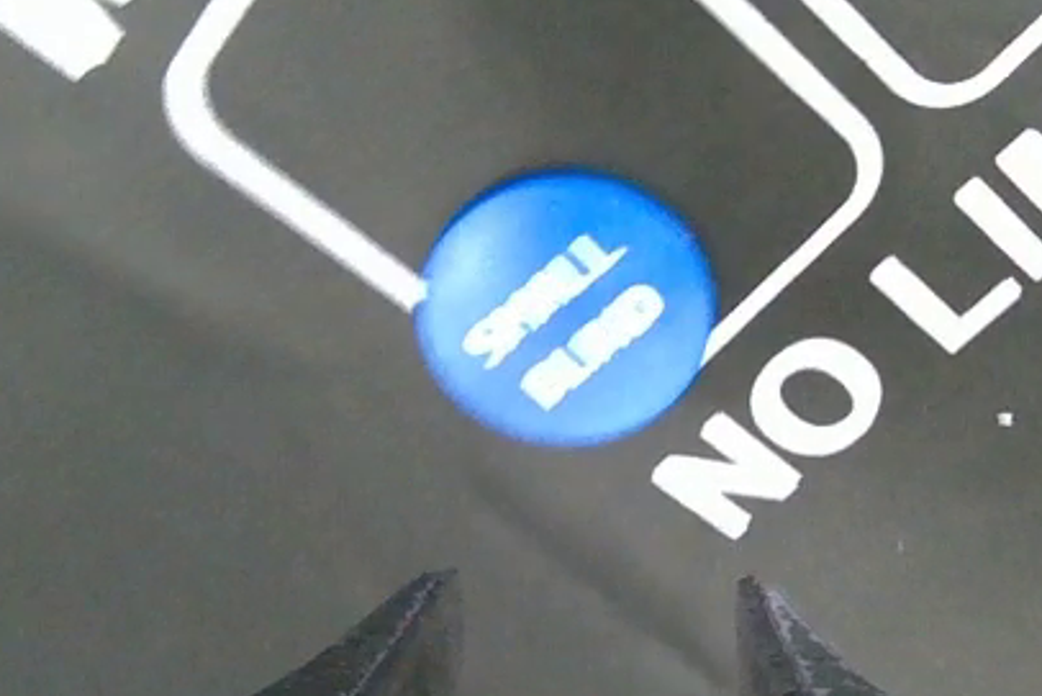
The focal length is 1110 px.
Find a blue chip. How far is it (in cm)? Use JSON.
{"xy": [568, 309], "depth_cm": 18.3}
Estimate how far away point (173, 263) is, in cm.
18.2
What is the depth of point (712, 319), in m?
0.185
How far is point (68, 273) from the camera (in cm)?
18.3
